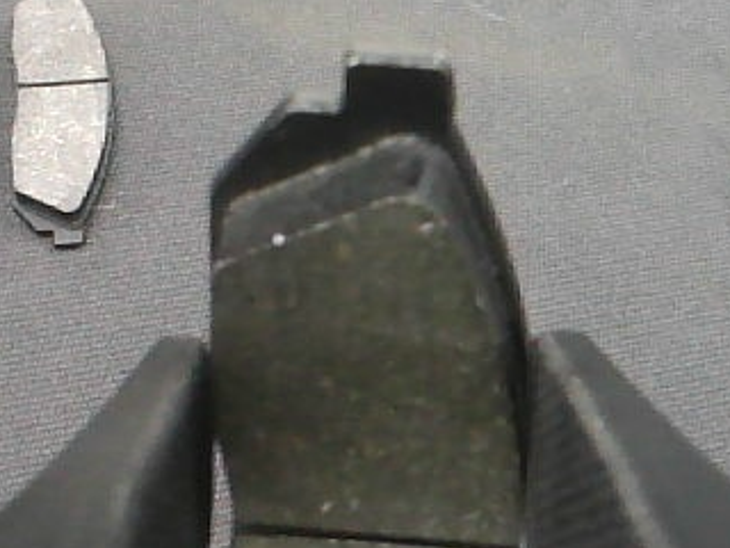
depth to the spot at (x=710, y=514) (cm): 8.4
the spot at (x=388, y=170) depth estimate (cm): 10.6
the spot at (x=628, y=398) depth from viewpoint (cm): 10.3
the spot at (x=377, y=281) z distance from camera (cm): 10.8
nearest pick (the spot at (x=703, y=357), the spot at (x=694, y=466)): spot at (x=694, y=466)
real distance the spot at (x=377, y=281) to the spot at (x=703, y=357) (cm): 33.6
